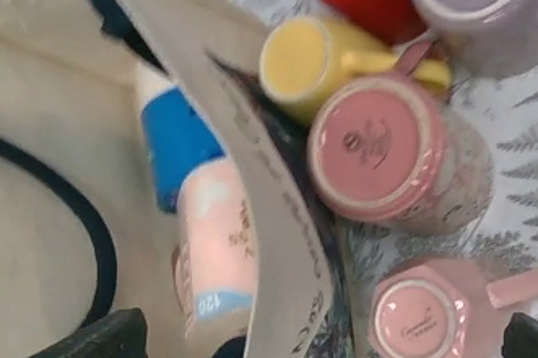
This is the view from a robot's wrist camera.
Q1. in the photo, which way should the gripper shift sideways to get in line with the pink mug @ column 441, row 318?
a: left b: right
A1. b

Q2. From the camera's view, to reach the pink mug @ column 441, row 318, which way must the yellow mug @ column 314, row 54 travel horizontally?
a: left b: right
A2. b

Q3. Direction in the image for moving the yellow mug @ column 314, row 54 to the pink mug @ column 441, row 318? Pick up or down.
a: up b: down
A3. b

